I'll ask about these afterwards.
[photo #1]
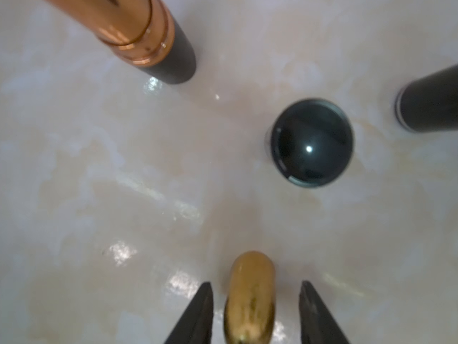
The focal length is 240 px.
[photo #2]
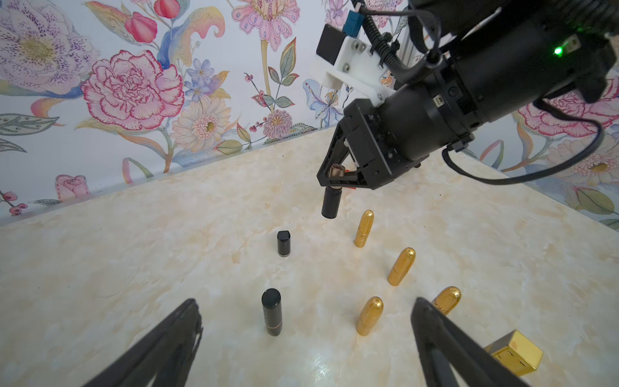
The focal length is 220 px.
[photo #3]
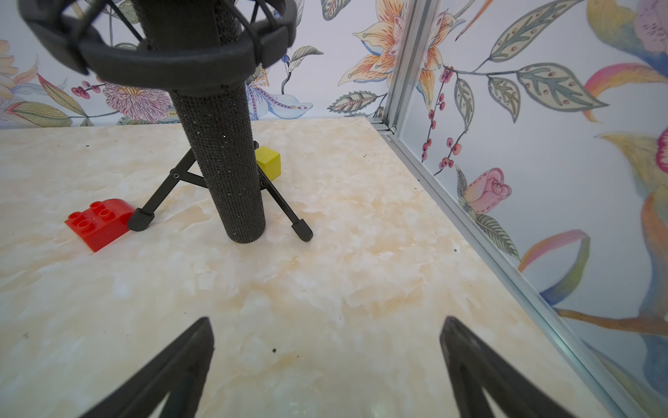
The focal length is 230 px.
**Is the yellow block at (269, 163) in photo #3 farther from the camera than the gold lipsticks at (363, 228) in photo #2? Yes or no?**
no

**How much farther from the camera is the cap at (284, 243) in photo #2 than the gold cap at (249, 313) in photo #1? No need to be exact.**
26 centimetres

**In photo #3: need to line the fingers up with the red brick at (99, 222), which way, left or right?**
left

